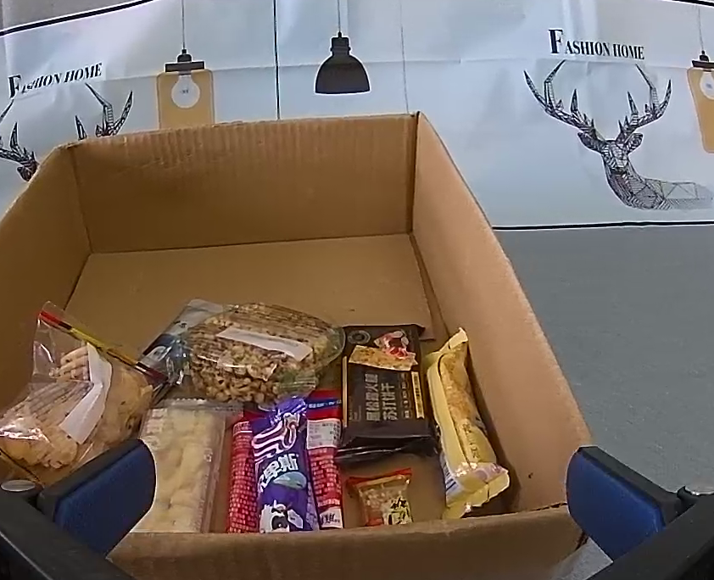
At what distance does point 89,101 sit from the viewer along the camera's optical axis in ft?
2.04

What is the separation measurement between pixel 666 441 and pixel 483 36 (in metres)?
0.49

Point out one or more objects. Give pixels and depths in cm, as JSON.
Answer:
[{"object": "little orange packet", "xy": [382, 499], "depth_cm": 28.8}, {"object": "yellow bar", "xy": [460, 422], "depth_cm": 30.8}, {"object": "purple wrapper", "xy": [282, 469], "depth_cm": 28.0}, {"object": "cardboard box", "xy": [486, 257], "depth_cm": 31.4}, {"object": "black bar", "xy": [384, 401], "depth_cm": 33.7}]

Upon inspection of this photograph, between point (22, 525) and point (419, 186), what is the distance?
0.42 metres

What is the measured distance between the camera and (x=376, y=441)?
315 millimetres

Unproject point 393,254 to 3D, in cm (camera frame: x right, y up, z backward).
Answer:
(2.8, 2.7, -48.9)

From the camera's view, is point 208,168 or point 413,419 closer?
point 413,419

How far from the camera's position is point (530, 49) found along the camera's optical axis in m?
0.66

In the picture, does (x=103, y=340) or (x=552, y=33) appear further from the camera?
(x=552, y=33)

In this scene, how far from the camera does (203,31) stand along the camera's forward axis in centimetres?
62.8

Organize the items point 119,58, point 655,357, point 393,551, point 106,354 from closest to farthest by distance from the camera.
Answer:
1. point 393,551
2. point 106,354
3. point 655,357
4. point 119,58

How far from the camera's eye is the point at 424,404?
0.34m

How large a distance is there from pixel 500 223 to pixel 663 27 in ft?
1.15

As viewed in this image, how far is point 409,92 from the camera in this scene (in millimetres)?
668

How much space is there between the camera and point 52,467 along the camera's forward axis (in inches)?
10.42

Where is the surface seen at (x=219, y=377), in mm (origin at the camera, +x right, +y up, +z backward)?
(-75, -48, -338)

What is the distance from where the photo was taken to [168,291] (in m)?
0.46

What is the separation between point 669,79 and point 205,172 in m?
0.56
